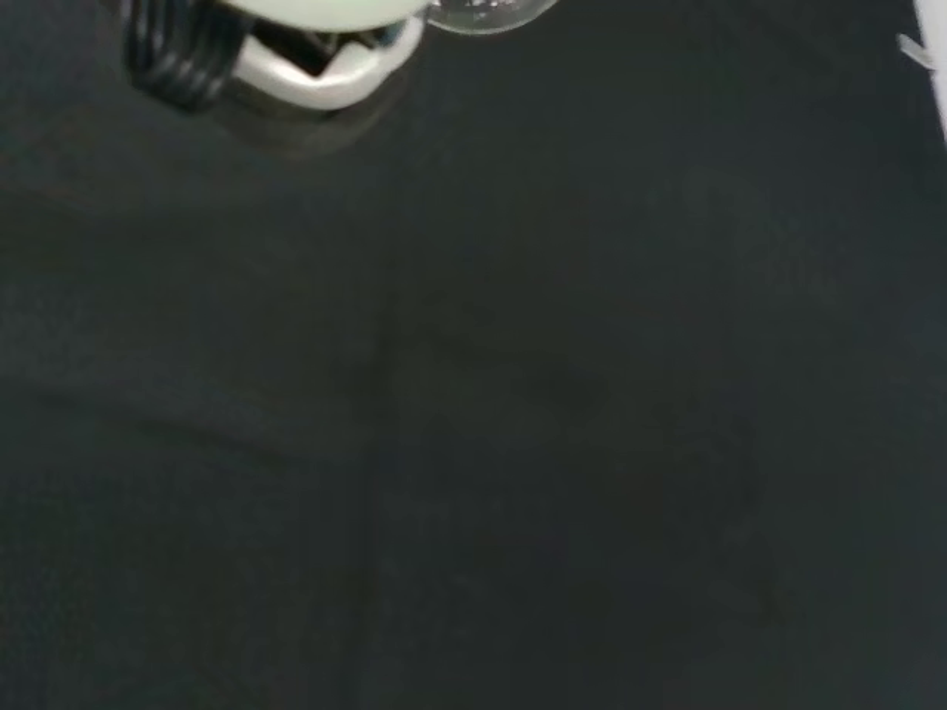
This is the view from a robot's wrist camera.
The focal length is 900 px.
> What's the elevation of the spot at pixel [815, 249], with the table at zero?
0.0 centimetres
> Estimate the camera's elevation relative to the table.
31.8 centimetres
